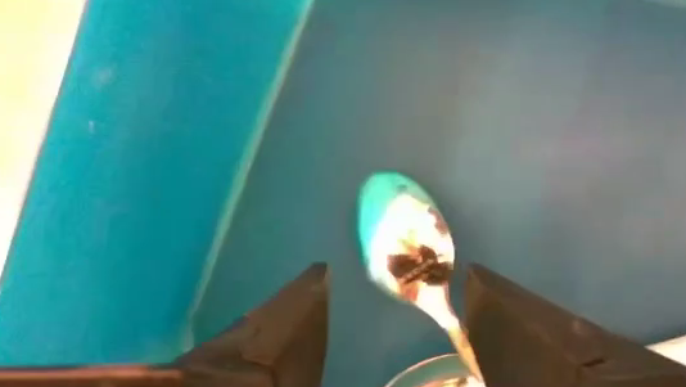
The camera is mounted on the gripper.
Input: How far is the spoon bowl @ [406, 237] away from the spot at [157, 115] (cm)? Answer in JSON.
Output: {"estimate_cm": 7.3}
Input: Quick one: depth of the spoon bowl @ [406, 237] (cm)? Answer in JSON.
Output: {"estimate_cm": 11.6}
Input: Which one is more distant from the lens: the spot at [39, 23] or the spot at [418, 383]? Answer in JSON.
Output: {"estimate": "spot at [39, 23]"}
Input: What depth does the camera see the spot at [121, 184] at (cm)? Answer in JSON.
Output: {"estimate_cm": 10.5}
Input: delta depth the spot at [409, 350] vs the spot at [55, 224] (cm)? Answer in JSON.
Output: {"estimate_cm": 3.1}
